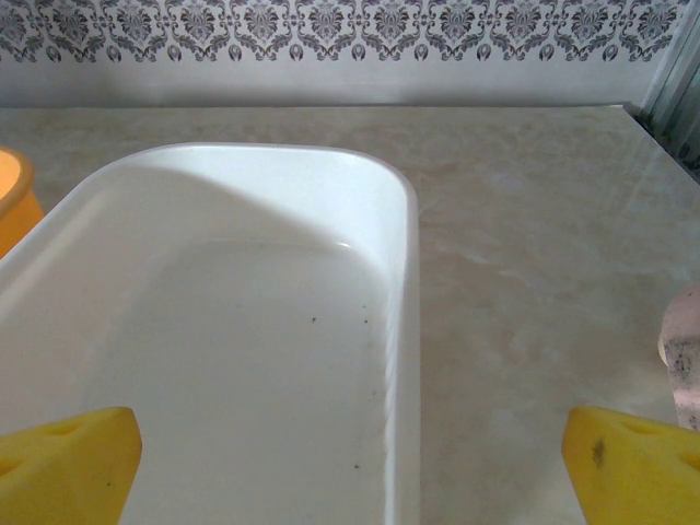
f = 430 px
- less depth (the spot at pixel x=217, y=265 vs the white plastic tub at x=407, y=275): the white plastic tub at x=407, y=275
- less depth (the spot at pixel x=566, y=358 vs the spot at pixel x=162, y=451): the spot at pixel x=162, y=451
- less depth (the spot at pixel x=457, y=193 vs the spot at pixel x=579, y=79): the spot at pixel x=457, y=193
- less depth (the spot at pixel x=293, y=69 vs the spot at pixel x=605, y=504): the spot at pixel x=605, y=504
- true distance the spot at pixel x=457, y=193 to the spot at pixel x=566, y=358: 14.4 centimetres
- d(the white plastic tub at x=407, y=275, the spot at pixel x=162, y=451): 12.4 centimetres
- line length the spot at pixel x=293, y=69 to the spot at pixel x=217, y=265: 26.0 centimetres
